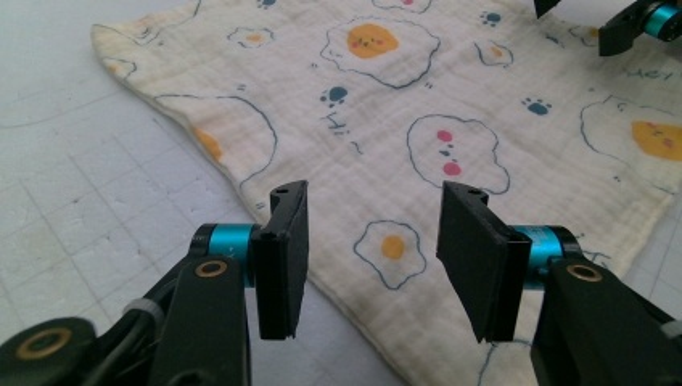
the depth at the spot at pixel column 542, row 84?
Approx. 22.0 centimeters
Any idea how far the spot at pixel column 335, row 338 is from the spot at pixel column 542, row 84?
Approx. 20.3 centimeters
Verify: the spot at pixel column 494, row 182 has smaller depth from the camera than the spot at pixel column 390, row 20. (Y/N)
Y
